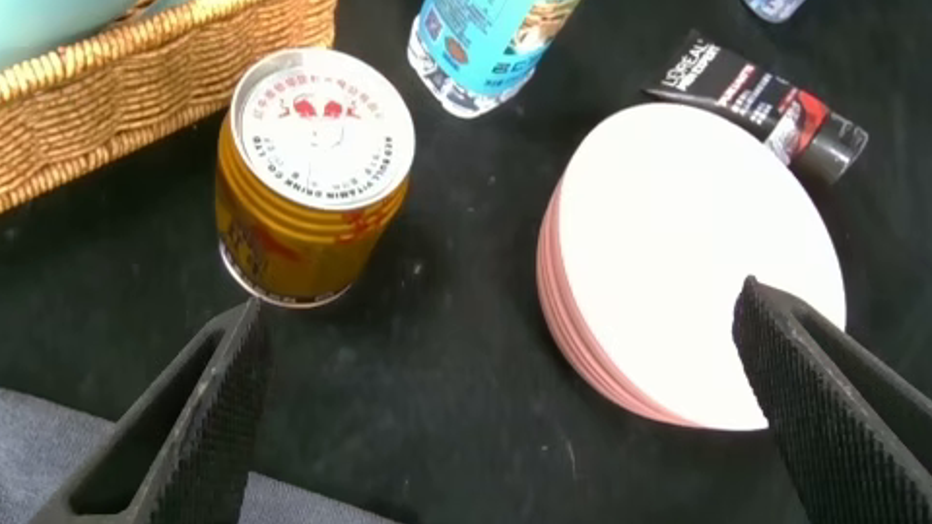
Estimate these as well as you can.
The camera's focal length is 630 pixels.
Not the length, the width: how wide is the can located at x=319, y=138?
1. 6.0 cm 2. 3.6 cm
1.
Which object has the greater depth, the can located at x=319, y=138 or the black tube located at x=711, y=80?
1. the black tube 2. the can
1.
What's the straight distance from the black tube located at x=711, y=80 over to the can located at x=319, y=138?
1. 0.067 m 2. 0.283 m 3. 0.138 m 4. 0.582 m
2.
